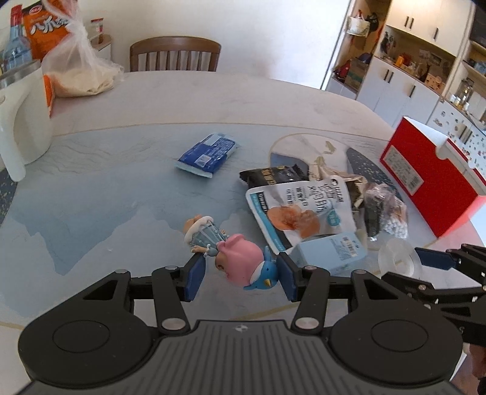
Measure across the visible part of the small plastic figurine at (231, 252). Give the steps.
Physical size ~ 2.4 cm
Edge pixels: (222, 270), (241, 234)
Size in the image = sqrt((241 - 222)**2 + (270 - 234)**2) = 41 px
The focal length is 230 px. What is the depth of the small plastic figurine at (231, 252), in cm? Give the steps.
Distance from the camera = focal length * physical size / size in the image = 230 * 2.4 / 41 = 13.5 cm
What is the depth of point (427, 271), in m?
0.254
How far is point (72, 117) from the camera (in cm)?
31.8
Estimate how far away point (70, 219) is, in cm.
19.9
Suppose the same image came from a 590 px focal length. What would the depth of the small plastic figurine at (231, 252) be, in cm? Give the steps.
Distance from the camera = focal length * physical size / size in the image = 590 * 2.4 / 41 = 34.5 cm
